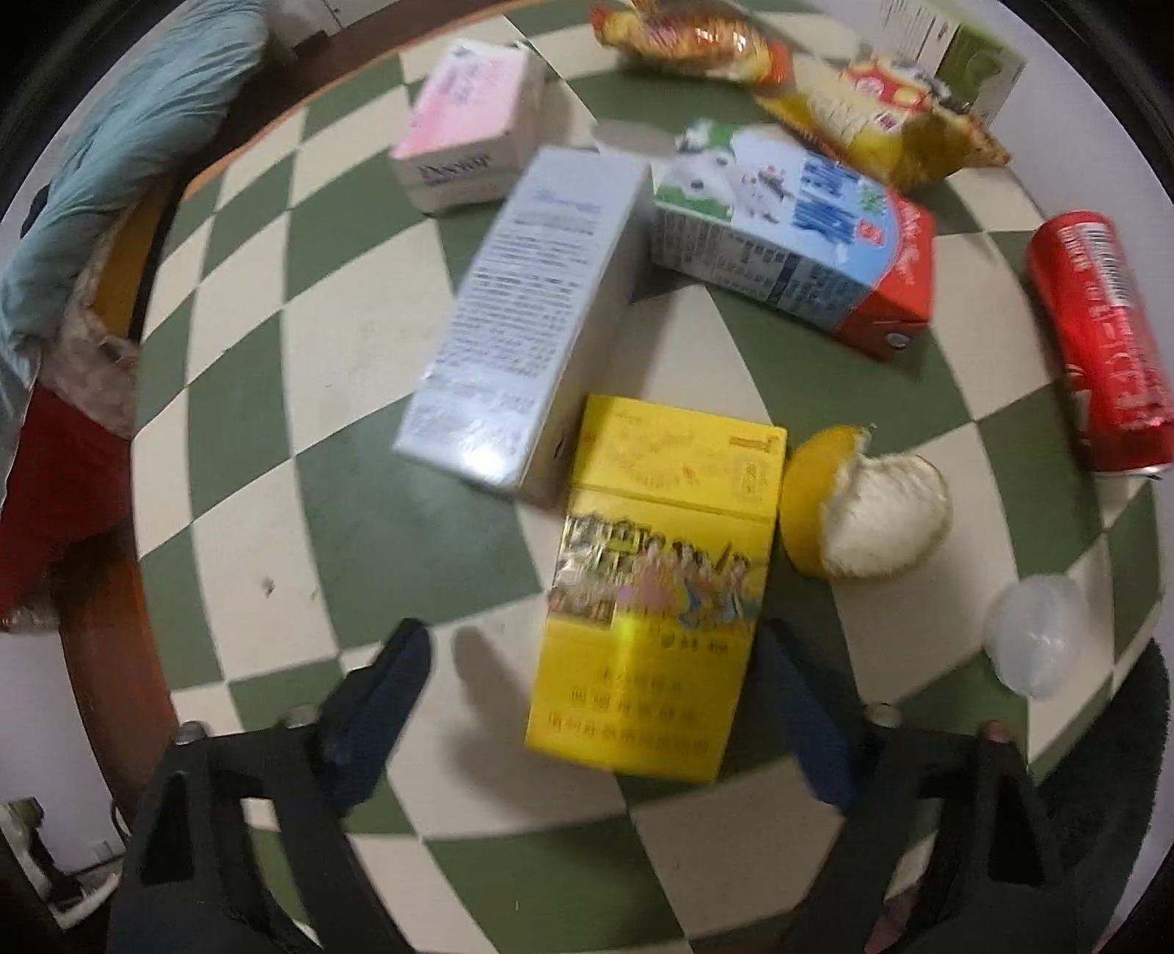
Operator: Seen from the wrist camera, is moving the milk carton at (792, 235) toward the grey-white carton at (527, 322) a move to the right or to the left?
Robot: left
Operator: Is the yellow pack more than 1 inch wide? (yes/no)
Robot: yes
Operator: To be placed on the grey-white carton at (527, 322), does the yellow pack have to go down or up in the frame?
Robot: up
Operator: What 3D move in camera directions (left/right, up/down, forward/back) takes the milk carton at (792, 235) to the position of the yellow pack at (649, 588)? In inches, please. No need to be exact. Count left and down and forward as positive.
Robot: +1, +3, +0
